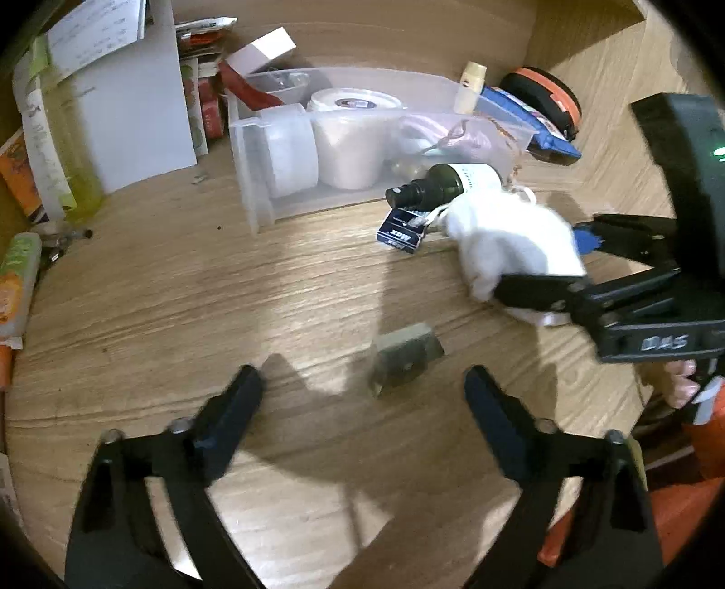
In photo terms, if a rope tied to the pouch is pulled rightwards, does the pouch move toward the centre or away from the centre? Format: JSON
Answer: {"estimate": "away from the centre"}
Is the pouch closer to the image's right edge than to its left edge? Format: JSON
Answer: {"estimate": "yes"}
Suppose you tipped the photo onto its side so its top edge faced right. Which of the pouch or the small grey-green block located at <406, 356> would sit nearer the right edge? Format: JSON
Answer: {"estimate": "the pouch"}
